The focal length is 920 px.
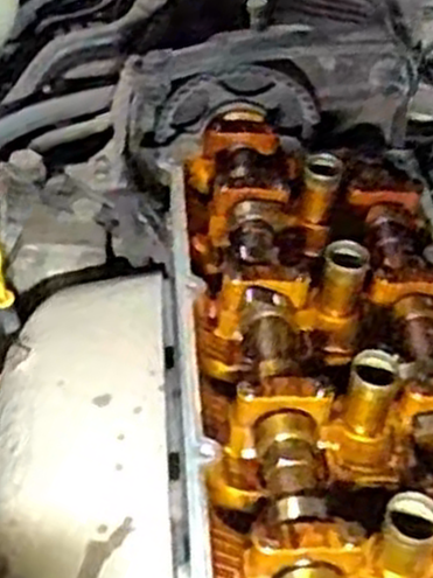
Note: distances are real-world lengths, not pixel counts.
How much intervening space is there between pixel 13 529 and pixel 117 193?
0.252 meters

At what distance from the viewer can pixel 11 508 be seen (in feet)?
1.864

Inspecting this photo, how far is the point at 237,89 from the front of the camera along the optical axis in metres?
0.708

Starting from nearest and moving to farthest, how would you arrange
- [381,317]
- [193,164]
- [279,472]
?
[279,472], [381,317], [193,164]

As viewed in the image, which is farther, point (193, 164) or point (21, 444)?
point (193, 164)

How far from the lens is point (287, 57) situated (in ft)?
2.245

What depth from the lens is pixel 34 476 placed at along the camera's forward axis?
0.581m

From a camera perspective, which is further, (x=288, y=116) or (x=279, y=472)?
(x=288, y=116)

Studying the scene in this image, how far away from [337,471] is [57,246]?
309 mm

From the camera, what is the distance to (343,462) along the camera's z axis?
1.785 ft

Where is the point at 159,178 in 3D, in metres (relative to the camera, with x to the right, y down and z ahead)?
(-0.044, -0.085, 0.709)

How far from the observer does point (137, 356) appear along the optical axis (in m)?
0.633

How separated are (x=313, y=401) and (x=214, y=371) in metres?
0.093

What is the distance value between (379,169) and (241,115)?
116mm

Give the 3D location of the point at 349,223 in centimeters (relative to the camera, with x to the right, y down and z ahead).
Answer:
(9.5, -4.7, 65.6)

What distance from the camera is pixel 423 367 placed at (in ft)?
1.788

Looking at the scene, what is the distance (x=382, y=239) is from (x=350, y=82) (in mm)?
154

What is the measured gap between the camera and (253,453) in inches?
20.71

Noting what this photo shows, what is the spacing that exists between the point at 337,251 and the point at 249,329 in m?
0.075

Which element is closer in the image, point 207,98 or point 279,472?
point 279,472

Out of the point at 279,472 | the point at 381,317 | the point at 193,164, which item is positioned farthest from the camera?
the point at 193,164

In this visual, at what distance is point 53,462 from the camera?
584mm

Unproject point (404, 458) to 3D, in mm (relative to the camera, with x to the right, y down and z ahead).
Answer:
(110, 99, 543)
